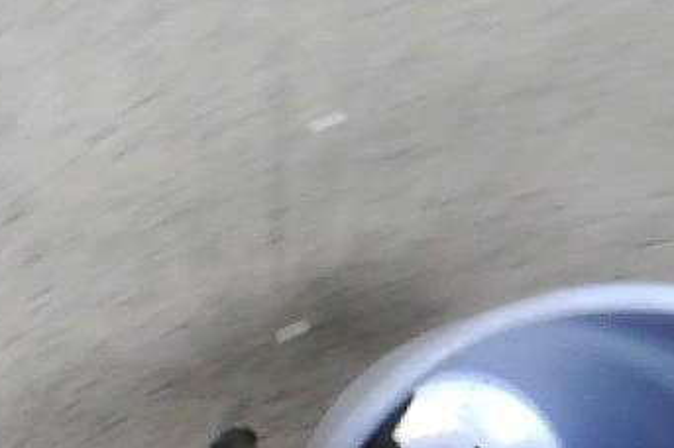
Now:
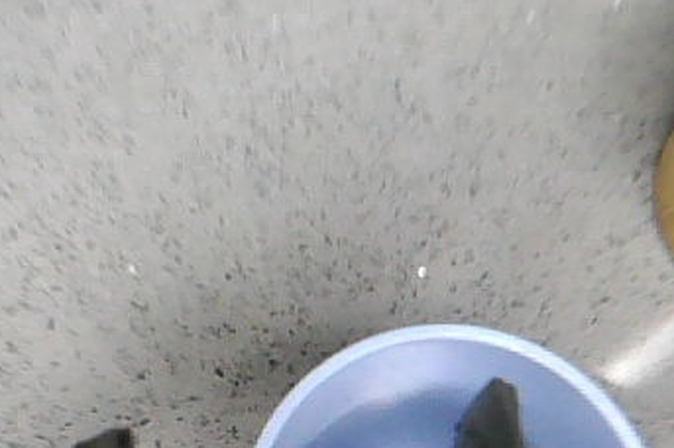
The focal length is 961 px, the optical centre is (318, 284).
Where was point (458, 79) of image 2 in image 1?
out of view
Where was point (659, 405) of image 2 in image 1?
out of view
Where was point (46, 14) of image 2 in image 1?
out of view
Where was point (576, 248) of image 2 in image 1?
out of view
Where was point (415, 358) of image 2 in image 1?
moved
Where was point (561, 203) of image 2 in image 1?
out of view
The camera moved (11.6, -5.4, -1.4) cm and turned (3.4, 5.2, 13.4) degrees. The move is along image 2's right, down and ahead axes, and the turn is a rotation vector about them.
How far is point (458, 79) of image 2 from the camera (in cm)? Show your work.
Same point in image 1: out of view, so can't triangulate
Estimated depth: about 31.4 cm
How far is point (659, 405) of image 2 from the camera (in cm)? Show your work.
Same point in image 1: out of view, so can't triangulate
Estimated depth: about 28.5 cm
